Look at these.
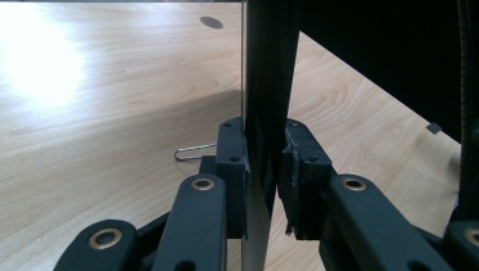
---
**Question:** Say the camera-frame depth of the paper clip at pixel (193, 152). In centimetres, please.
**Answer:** 30.4 cm

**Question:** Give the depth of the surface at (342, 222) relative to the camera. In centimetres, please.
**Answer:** 6.7 cm

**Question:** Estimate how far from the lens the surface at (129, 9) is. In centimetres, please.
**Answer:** 48.0 cm

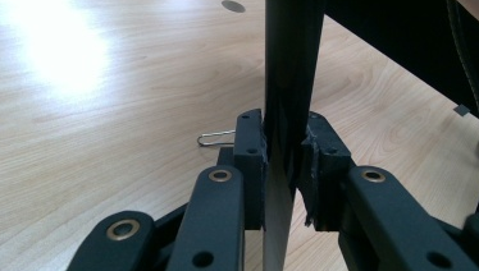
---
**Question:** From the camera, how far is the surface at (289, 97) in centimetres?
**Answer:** 8.1 cm

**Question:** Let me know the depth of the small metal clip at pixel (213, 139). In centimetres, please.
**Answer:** 30.0 cm

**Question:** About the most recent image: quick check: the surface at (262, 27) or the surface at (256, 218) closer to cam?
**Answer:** the surface at (256, 218)

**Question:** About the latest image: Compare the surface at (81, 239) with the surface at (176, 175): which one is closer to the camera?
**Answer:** the surface at (81, 239)

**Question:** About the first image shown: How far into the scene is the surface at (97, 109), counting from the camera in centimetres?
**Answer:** 29.8 cm

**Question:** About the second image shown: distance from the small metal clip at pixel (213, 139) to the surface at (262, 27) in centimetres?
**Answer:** 30.9 cm

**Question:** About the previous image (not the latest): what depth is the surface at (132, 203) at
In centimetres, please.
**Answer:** 24.0 cm

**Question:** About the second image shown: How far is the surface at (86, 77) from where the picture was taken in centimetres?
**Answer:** 30.9 cm

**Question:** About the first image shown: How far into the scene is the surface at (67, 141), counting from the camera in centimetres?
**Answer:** 25.9 cm

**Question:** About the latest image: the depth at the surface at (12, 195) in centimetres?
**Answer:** 21.1 cm

